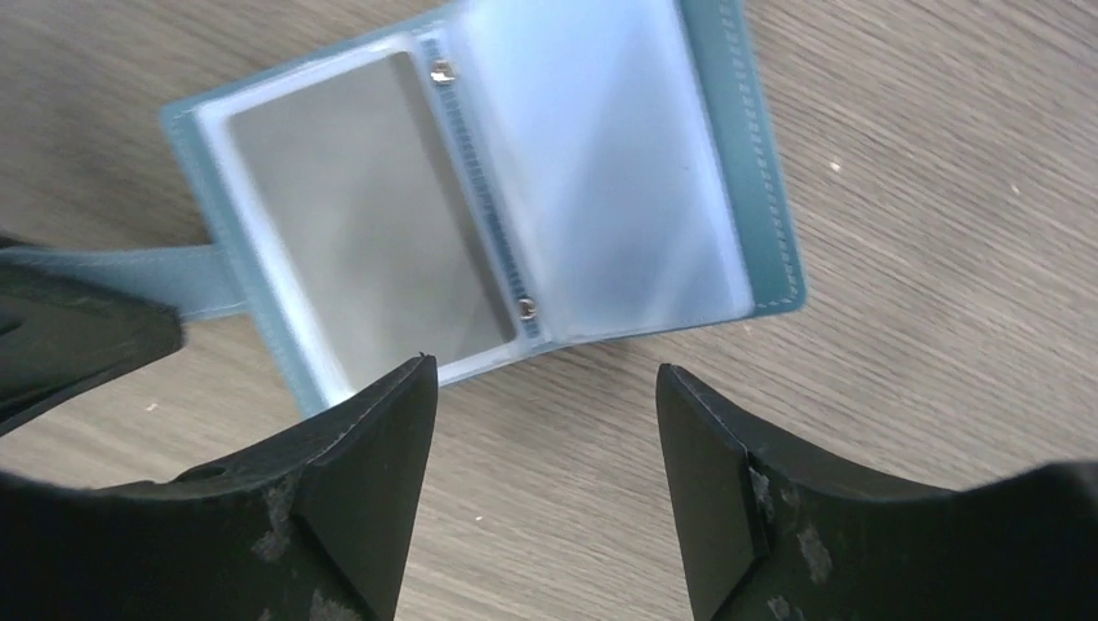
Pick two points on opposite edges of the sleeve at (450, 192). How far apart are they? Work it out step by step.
Actual span ≈ 17.3 cm
Edge pixels: (76, 275), (768, 123)
Span in the image = √((768 - 76)² + (275 - 123)²) = 708 px
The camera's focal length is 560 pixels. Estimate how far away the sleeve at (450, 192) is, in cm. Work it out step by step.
Depth = focal length · actual span / span in the image = 560 · 17.3 / 708 = 13.7 cm
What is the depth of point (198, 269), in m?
0.158
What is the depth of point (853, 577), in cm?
5.5
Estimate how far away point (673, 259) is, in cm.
14.6
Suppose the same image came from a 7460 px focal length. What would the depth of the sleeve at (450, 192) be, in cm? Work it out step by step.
Depth = focal length · actual span / span in the image = 7460 · 17.3 / 708 = 182.3 cm
